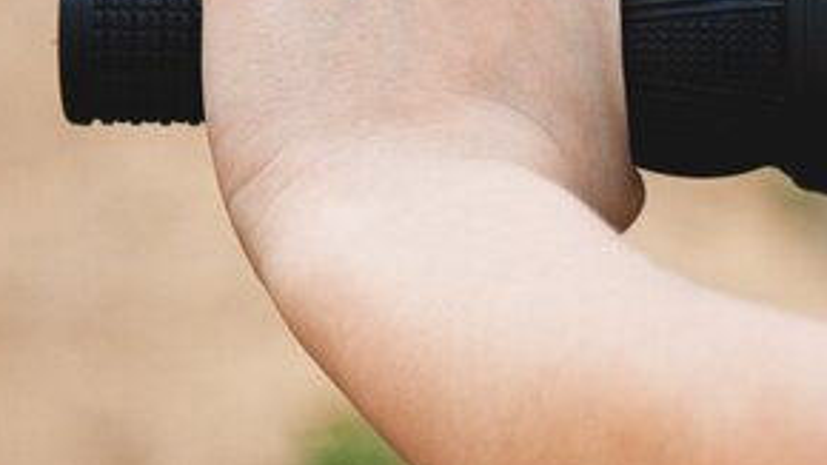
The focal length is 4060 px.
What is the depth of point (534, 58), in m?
0.62
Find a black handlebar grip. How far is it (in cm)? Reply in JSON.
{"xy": [665, 41], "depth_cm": 63.4}
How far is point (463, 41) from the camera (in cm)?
61.7
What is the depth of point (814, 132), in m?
0.63
